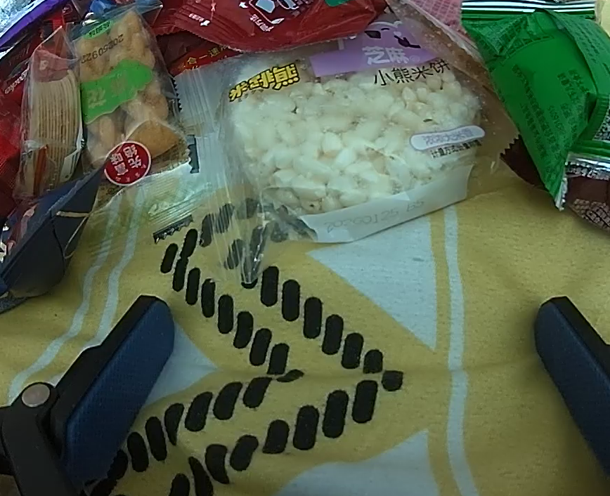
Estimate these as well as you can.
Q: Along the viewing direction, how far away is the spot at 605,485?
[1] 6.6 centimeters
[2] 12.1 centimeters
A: [1] 6.6 centimeters
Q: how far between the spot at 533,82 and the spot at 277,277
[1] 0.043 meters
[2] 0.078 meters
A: [2] 0.078 meters
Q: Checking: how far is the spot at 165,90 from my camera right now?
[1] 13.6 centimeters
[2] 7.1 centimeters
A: [1] 13.6 centimeters
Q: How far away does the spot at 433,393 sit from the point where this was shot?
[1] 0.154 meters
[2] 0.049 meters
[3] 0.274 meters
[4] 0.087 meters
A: [4] 0.087 meters
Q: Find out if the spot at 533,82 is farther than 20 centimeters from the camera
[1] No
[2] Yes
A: [1] No
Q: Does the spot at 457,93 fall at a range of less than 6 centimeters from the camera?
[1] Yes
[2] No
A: [2] No
